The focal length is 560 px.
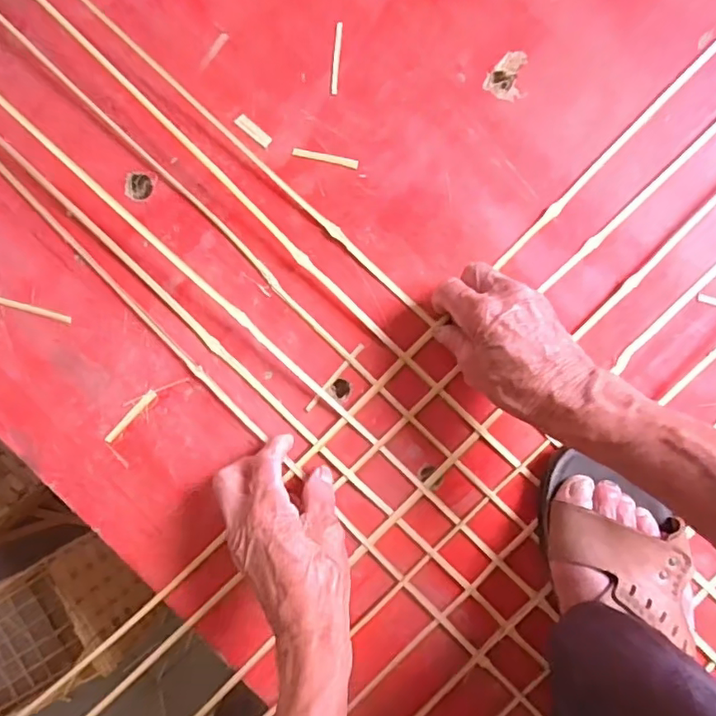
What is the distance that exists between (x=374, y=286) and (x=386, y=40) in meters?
0.188

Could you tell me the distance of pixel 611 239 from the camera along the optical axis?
0.438 meters

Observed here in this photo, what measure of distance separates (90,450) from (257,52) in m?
0.345

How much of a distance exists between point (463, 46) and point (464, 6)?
3.0 cm

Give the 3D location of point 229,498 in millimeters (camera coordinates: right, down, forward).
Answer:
(-90, 99, 397)

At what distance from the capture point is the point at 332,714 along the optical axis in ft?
1.056

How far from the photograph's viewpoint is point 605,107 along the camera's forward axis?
43.7 cm

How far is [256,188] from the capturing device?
0.441 meters

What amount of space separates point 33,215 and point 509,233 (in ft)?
1.233

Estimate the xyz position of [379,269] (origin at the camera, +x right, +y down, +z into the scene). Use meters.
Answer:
(0.017, -0.070, 0.445)

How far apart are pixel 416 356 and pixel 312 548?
0.165 m

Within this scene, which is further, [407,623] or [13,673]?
[13,673]

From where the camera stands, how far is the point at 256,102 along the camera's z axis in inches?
17.48

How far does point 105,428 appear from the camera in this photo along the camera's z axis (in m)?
0.457

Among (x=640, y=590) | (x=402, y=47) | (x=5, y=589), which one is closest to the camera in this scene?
(x=640, y=590)

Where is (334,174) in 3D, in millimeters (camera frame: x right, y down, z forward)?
(-18, -144, 444)

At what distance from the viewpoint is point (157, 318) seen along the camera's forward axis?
44.9cm

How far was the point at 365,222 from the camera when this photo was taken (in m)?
0.445

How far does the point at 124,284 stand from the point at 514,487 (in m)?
0.347

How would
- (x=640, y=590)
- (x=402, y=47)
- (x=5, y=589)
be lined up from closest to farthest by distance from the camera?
(x=640, y=590) < (x=402, y=47) < (x=5, y=589)

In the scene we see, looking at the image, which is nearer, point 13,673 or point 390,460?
point 390,460

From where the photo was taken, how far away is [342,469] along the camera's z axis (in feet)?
1.468

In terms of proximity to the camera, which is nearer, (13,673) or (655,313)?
(655,313)
